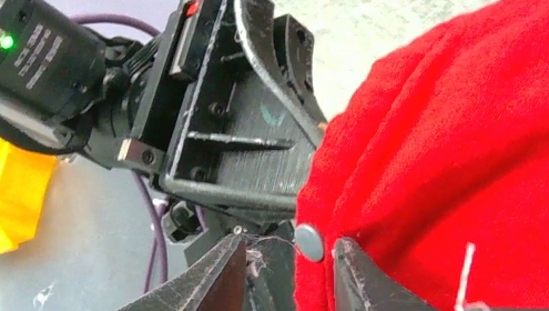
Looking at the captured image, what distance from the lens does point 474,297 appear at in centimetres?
14.0

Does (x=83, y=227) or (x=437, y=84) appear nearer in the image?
(x=437, y=84)

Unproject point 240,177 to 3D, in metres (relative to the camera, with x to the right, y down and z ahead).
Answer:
(-0.014, 0.009, 0.200)

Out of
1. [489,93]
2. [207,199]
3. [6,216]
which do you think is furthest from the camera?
[6,216]

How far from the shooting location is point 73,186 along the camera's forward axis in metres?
0.743

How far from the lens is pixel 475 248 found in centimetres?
14.0

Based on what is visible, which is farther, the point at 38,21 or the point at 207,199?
the point at 38,21

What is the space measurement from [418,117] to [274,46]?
10.4 cm

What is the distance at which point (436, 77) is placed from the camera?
15.3 cm

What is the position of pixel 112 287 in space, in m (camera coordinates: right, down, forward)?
(-0.194, 0.158, 0.584)

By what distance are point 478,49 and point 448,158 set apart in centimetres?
3.7

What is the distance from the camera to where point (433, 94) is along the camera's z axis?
5.99 inches

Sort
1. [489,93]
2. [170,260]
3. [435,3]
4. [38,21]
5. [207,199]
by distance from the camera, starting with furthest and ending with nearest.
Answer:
[170,260]
[435,3]
[38,21]
[207,199]
[489,93]

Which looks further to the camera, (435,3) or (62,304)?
(62,304)

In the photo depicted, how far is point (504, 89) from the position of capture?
5.35 inches

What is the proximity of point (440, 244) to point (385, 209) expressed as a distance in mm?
21

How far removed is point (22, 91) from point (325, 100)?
31.4cm

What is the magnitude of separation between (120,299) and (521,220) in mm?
520

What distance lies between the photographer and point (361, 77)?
1.625ft

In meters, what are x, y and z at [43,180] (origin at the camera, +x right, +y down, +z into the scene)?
(-0.363, 0.041, 0.786)

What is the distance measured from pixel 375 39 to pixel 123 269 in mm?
394

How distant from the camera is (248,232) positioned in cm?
48.6

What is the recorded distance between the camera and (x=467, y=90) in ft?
0.465
